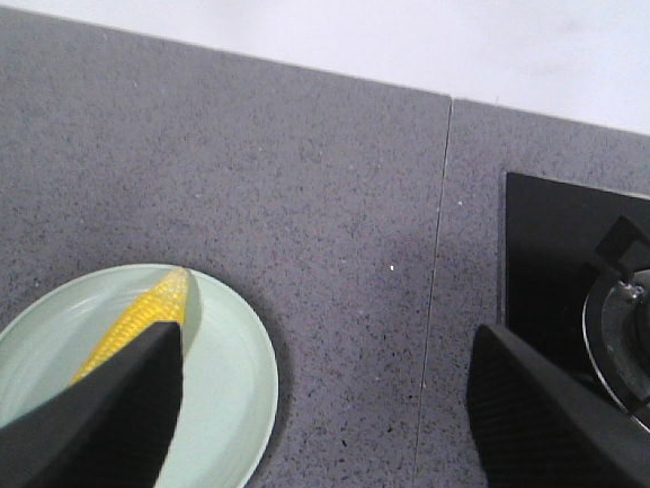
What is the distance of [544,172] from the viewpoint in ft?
1.815

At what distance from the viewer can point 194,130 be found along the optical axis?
0.556 meters

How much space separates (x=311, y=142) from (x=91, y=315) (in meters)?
0.260

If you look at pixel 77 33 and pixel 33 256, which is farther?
pixel 77 33

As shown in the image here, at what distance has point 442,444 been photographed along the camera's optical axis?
374 millimetres

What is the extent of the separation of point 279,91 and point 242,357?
0.320 meters

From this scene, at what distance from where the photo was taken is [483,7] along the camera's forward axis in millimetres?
529

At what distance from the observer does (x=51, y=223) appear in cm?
47.5

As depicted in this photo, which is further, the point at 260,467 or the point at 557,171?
the point at 557,171

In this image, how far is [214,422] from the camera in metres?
0.367

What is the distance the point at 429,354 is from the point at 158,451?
328 millimetres

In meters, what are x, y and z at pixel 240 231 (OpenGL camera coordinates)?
(-0.073, 0.011, -0.478)

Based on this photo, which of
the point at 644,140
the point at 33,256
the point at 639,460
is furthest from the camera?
the point at 644,140

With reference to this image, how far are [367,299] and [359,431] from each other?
0.341ft

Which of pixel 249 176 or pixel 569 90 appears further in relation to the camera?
pixel 569 90

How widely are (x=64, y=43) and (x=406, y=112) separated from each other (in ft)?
1.300

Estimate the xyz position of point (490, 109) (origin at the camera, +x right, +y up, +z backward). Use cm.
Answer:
(17.8, 14.4, -59.5)

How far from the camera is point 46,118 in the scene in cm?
55.6

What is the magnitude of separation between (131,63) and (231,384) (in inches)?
16.08

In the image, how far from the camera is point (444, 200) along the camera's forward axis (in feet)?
1.683

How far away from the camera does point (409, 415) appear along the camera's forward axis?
1.261 feet

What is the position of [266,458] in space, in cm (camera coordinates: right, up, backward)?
(-3.8, -13.7, -36.3)

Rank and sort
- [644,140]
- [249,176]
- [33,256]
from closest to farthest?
[33,256], [249,176], [644,140]
